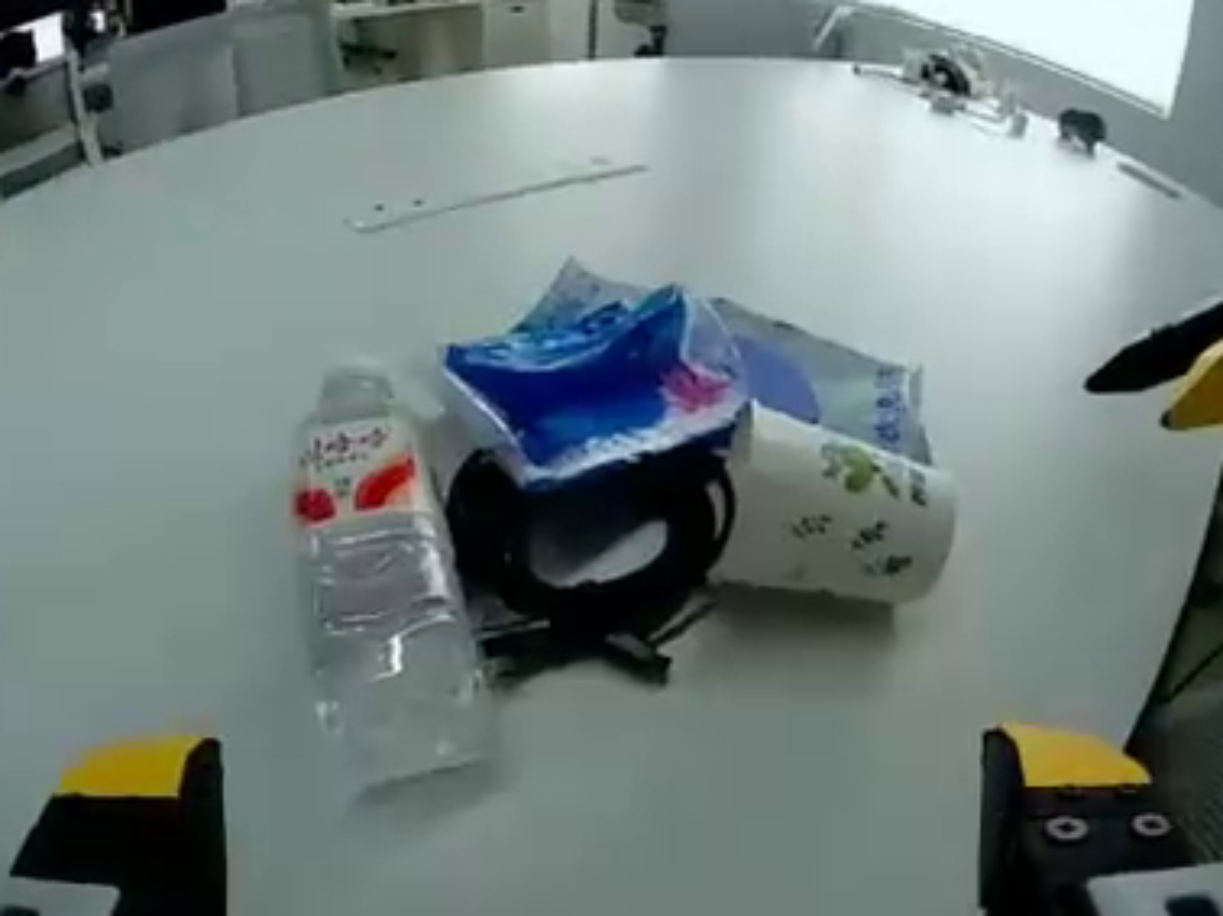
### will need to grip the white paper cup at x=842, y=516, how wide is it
Close to 5.2 cm.

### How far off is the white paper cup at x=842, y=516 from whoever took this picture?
Somewhere near 21.5 cm.

